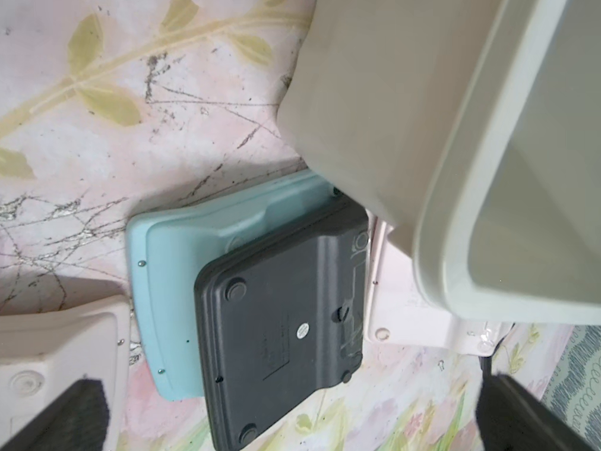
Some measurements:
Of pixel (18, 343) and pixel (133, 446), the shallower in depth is pixel (18, 343).
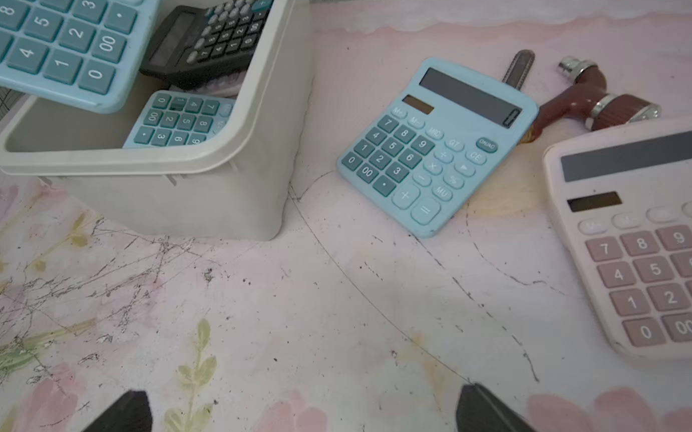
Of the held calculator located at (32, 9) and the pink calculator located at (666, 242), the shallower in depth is the held calculator.
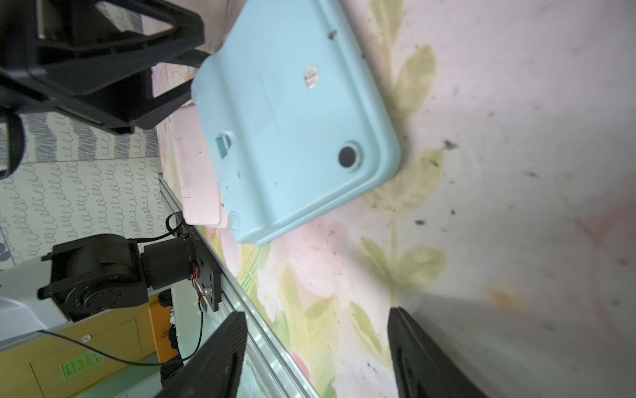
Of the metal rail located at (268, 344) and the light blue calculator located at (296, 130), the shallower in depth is the light blue calculator.
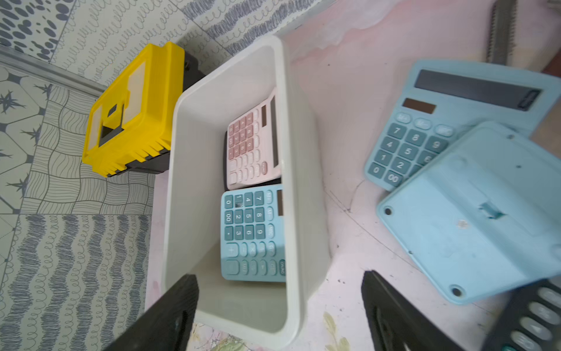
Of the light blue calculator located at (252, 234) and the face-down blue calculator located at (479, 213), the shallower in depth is the face-down blue calculator.
